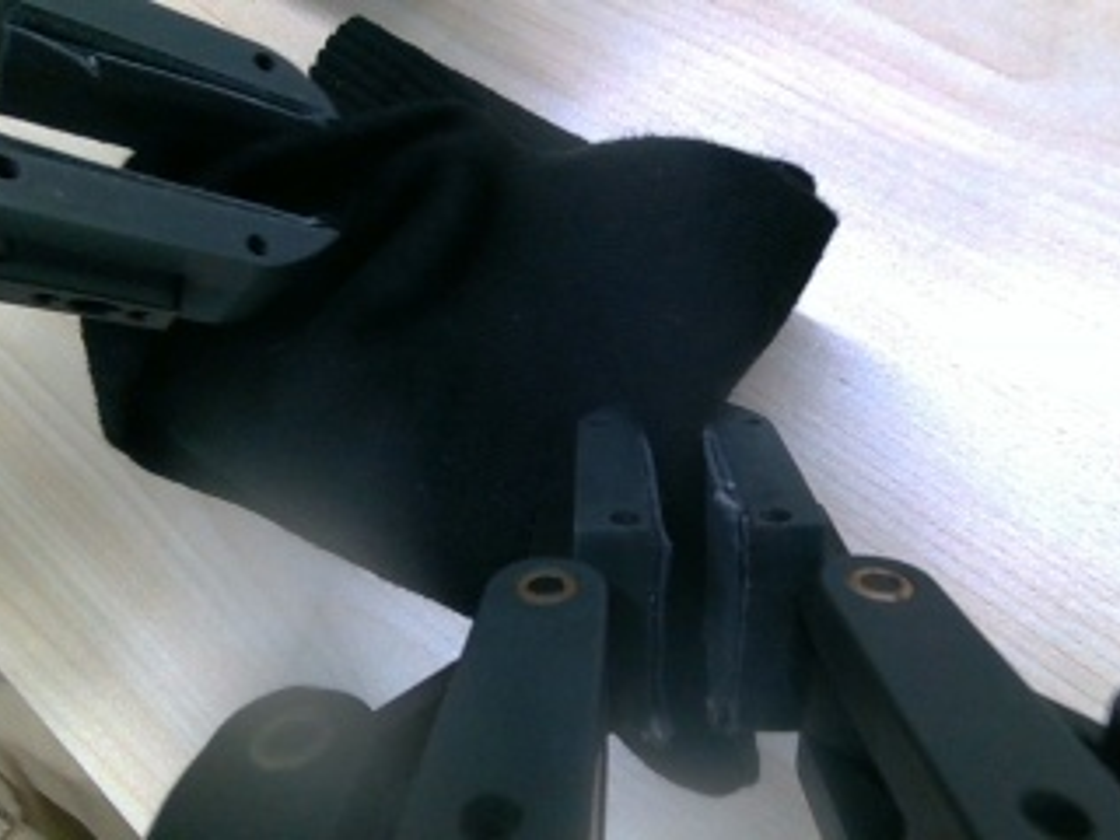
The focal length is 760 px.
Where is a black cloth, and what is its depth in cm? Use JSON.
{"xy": [561, 278], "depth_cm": 10.3}
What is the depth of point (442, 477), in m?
0.108
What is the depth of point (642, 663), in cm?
7.5
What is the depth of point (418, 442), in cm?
10.9
